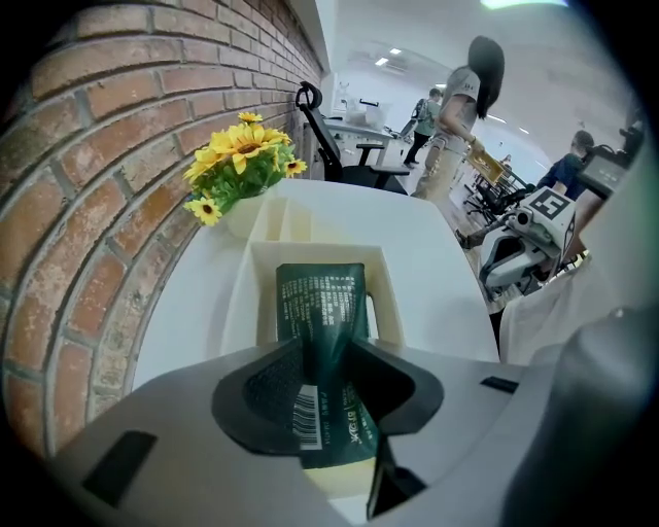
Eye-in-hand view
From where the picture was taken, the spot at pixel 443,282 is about 25.1 centimeters away.
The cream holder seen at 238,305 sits 9.9 centimeters from the camera.
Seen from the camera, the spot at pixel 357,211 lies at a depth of 33.5 centimeters.
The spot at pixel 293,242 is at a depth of 12.9 centimeters.
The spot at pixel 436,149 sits 67.0 centimeters from the camera.
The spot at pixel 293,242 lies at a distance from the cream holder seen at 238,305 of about 6.6 centimeters.
